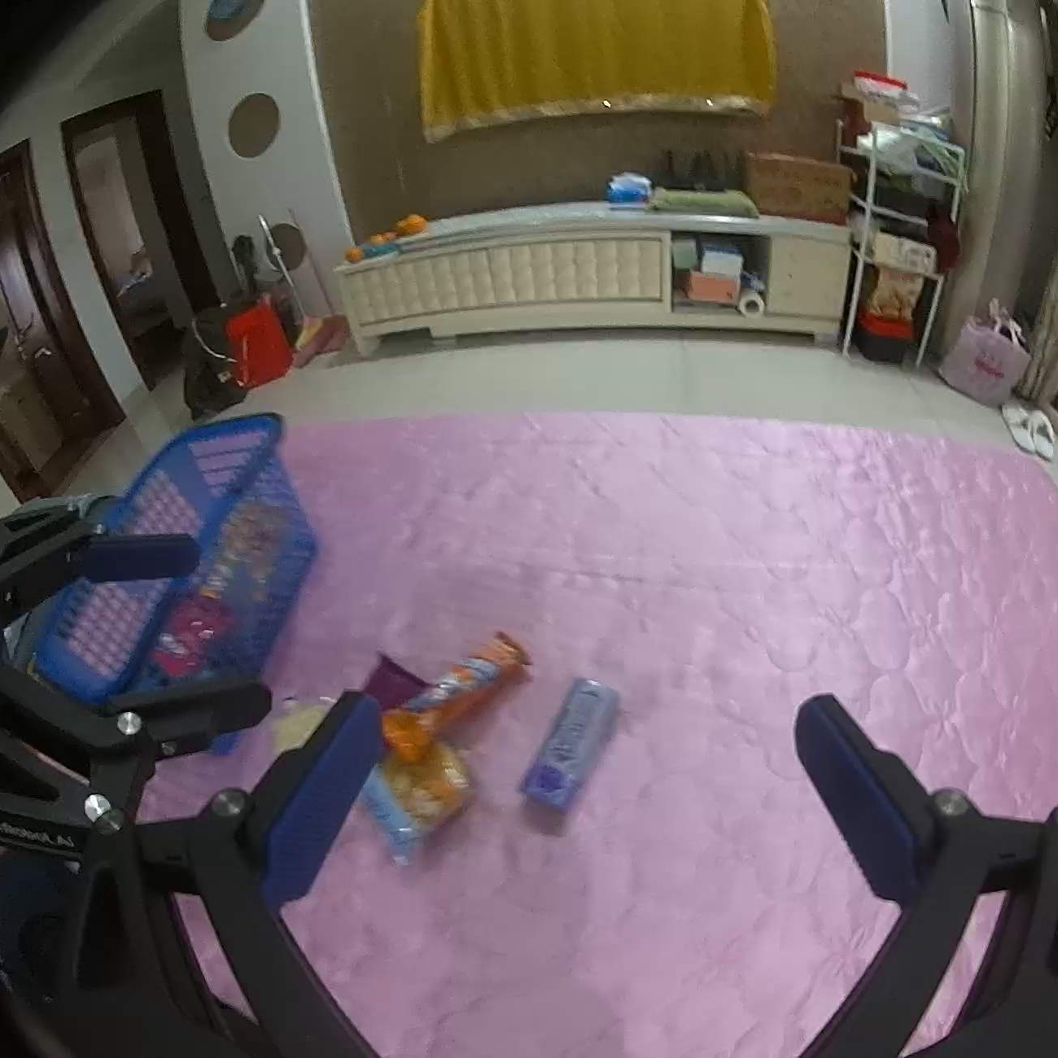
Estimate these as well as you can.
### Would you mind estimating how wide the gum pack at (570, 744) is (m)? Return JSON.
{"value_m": 0.030}

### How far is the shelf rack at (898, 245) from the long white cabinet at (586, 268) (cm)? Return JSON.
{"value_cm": 95.1}

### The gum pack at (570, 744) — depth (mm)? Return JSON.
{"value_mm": 261}

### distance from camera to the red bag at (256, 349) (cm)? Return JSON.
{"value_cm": 149.7}

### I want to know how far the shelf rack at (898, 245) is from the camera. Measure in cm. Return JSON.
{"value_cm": 103.0}

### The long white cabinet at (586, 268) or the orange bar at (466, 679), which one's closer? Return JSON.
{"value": "orange bar"}

